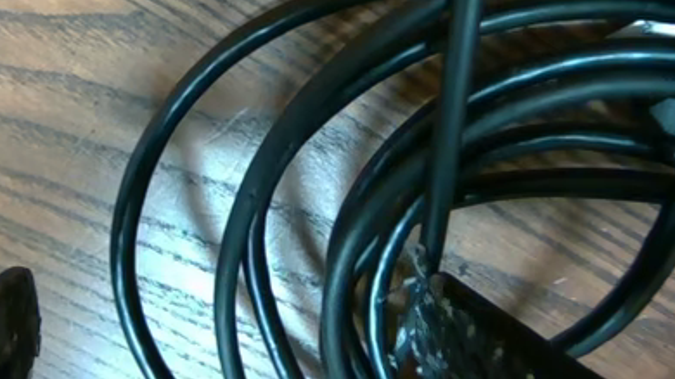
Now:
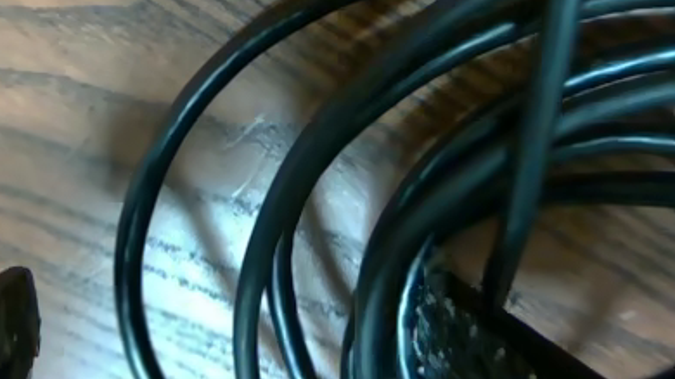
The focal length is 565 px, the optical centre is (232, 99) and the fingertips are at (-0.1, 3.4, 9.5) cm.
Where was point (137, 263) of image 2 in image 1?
[131, 248]
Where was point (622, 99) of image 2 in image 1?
[537, 100]
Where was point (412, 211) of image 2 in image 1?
[366, 203]
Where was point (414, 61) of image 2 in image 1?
[360, 69]
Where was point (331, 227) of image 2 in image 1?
[306, 206]
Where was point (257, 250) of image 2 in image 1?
[233, 234]
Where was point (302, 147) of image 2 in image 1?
[270, 142]
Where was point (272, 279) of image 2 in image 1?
[248, 257]
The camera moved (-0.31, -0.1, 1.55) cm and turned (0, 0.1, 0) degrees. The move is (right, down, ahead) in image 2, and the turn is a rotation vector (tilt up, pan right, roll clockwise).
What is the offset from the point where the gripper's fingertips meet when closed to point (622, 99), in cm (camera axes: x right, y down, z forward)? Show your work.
In image 1: (537, 100)
Lens distortion: small
Without the rotation = (537, 100) rotated by (0, -0.1, 0) degrees = (536, 100)
Parallax in x = 536 - 622 = -86 px
Pixels from centre = 536 - 232 = 304 px
Depth = (focal length * move right - pixels from centre * move ahead) / parallax = (565 * (-0.31) - 304 * 1.55) / (-86) = (-175.15 - 471.2) / (-86) = -646.35 / (-86) = 7.5 cm
Right of the camera = (x - centre x) * depth / focal length = (622 - 232) * 7.5 / 565 = 5.2 cm
Down from the camera = (y - centre y) * depth / focal length = (99 - 99) * 7.5 / 565 = 0.0 cm
Offset = (right, down, depth) - fingertips = (5.2, 0.0, 7.5) - (-0.1, 3.4, 9.5) = (5.3, -3.4, -2.0) cm
Would closing now pinch that exact spot? no
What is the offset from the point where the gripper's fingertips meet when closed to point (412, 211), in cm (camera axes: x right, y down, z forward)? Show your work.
In image 1: (366, 203)
Lens distortion: small
Without the rotation = (366, 203) rotated by (0, -0.1, 0) degrees = (365, 203)
Parallax in x = 365 - 412 = -47 px
Pixels from centre = 365 - 232 = 133 px
Depth = (focal length * move right - pixels from centre * move ahead) / parallax = (565 * (-0.31) - 133 * 1.55) / (-47) = (-175.15 - 206.15) / (-47) = -381.3 / (-47) = 8.1 cm
Right of the camera = (x - centre x) * depth / focal length = (412 - 232) * 8.1 / 565 = 2.6 cm
Down from the camera = (y - centre y) * depth / focal length = (211 - 99) * 8.1 / 565 = 1.6 cm
Offset = (right, down, depth) - fingertips = (2.6, 1.6, 8.1) - (-0.1, 3.4, 9.5) = (2.7, -1.8, -1.4) cm
Would closing now pinch that exact spot? no
